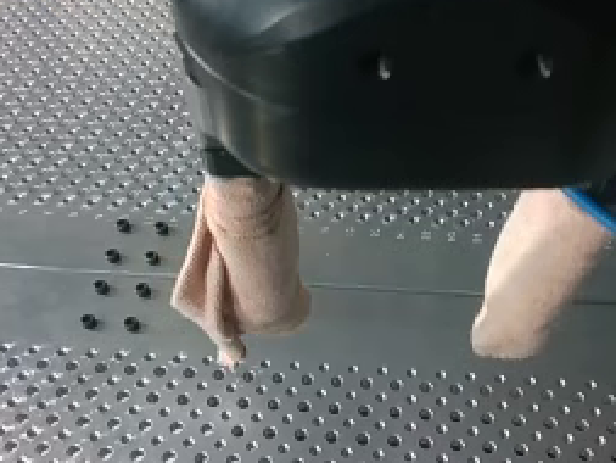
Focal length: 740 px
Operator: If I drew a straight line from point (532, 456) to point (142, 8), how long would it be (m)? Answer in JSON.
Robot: {"estimate_m": 0.589}
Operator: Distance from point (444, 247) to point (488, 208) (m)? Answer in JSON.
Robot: {"estimate_m": 0.056}
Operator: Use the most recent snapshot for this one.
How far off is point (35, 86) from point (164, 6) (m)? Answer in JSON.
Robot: {"estimate_m": 0.165}
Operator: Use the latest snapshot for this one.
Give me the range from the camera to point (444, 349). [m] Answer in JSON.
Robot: {"estimate_m": 0.505}
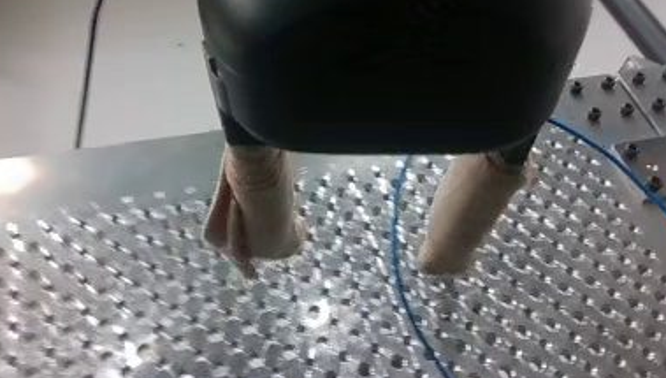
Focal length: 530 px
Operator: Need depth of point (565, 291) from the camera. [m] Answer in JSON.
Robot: {"estimate_m": 0.342}
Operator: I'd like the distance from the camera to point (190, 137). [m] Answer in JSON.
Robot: {"estimate_m": 0.389}
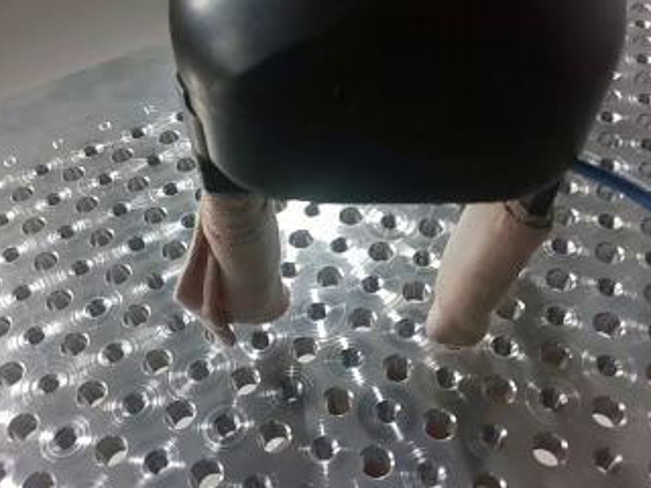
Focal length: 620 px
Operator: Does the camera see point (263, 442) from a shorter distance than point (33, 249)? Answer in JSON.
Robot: {"estimate": true}
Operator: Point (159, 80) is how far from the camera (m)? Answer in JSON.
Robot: {"estimate_m": 0.286}
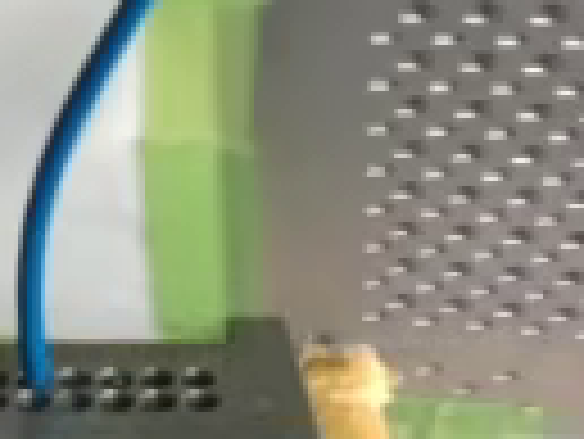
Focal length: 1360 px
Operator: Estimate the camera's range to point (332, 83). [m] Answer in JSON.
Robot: {"estimate_m": 0.481}
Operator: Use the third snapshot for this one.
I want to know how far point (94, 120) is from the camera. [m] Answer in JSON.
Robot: {"estimate_m": 0.269}
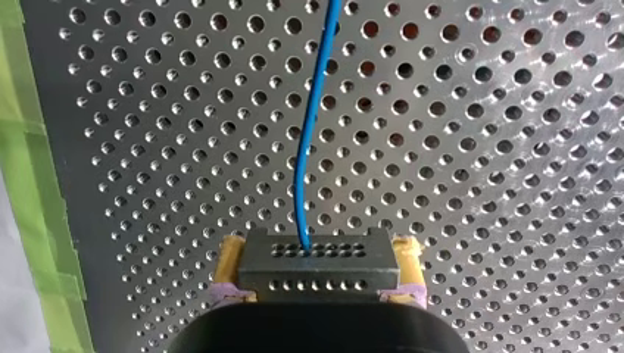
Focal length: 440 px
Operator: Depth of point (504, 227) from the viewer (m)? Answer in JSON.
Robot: {"estimate_m": 0.277}
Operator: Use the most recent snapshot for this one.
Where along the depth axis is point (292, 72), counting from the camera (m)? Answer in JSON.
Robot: {"estimate_m": 0.245}
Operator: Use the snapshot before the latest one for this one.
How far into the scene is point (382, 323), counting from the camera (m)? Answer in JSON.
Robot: {"estimate_m": 0.565}
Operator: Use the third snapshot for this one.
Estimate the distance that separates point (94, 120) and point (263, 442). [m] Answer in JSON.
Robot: {"estimate_m": 0.169}
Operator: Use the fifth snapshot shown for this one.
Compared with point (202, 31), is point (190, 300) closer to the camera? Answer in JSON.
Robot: {"estimate": false}
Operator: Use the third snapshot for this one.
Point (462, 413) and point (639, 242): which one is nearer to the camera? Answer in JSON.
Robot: {"estimate": "point (462, 413)"}
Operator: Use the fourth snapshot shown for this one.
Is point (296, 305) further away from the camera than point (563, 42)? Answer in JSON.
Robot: {"estimate": true}
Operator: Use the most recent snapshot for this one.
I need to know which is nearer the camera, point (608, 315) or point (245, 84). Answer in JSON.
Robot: {"estimate": "point (245, 84)"}
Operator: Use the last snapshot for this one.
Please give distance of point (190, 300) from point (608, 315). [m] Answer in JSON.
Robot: {"estimate_m": 0.299}
